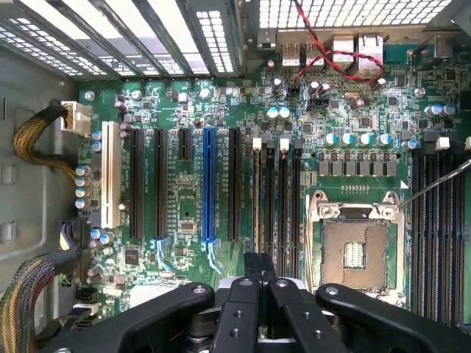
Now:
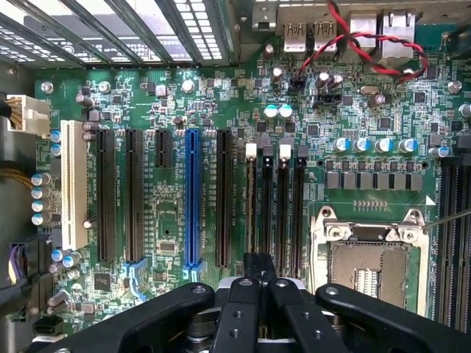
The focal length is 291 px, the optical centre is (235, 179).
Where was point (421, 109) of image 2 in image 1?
[394, 110]
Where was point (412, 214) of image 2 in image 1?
[390, 196]
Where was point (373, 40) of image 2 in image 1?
[350, 56]
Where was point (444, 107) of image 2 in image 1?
[412, 109]
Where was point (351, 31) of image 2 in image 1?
[334, 49]
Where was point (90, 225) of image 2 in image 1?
[124, 207]
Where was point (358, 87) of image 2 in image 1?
[343, 93]
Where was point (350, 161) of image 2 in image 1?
[338, 153]
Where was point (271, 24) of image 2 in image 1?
[272, 44]
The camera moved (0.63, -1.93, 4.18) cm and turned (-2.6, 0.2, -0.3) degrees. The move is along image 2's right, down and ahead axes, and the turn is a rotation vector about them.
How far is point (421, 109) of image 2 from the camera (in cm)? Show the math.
Same point in image 1: (394, 110)
Lens distortion: small
Corrected for the turn = (394, 110) rotated by (2.6, -0.2, 0.3) degrees = (395, 97)
Shift in x = 395 - 421 = -26 px
Pixels from centre = 395 - 235 = 160 px
Depth = (focal length × move right - pixels from centre × move ahead) / shift = (291 × 0.63 - 160 × 4.18) / (-26) = (183.33 - 668.8) / (-26) = -485.47 / (-26) = 18.7 cm
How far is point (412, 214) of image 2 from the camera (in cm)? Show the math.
Same point in image 1: (390, 196)
Lens distortion: small
Corrected for the turn = (390, 196) rotated by (2.6, -0.2, 0.3) degrees = (388, 184)
Shift in y = 184 - 214 = -30 px
Pixels from centre = 184 - 179 = 5 px
Depth = (focal length × move down - pixels from centre × move ahead) / shift = (291 × (-1.93) - 5 × 4.18) / (-30) = (-561.63 - 20.9) / (-30) = -582.53 / (-30) = 19.4 cm
